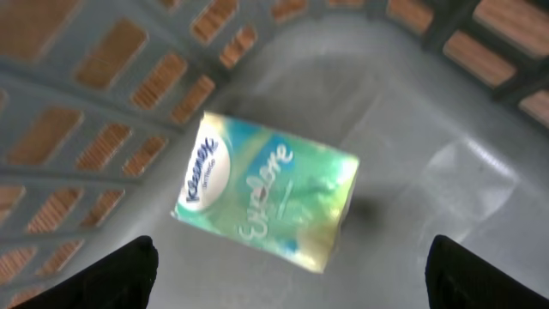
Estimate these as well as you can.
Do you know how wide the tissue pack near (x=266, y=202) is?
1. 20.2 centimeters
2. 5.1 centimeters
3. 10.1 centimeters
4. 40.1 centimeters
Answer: 2
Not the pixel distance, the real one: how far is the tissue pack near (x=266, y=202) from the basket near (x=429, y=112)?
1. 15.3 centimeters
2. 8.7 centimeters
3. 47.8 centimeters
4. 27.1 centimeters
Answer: 2
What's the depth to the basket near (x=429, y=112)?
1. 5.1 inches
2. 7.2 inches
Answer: 1
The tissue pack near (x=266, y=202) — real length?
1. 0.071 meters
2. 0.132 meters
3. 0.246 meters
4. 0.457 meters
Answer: 1
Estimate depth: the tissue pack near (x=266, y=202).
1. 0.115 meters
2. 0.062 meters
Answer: 1
